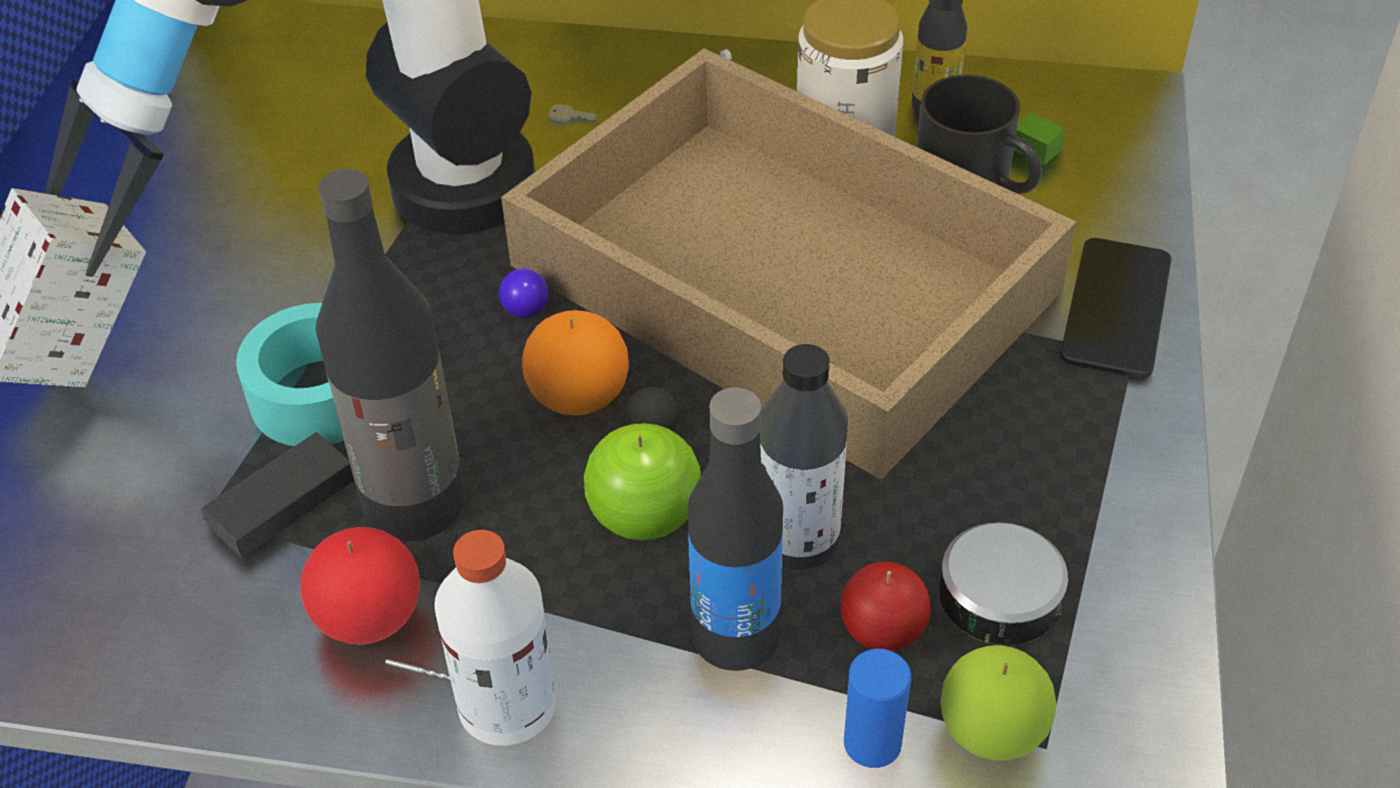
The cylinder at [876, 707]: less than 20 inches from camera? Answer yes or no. no
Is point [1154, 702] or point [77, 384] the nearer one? point [1154, 702]
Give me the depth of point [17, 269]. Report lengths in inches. 47.6 inches
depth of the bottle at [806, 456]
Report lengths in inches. 42.7 inches
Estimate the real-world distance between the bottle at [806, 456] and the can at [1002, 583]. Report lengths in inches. 6.5 inches
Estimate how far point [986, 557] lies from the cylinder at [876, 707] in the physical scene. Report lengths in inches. 6.7 inches
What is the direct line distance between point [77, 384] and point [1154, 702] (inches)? 32.7 inches
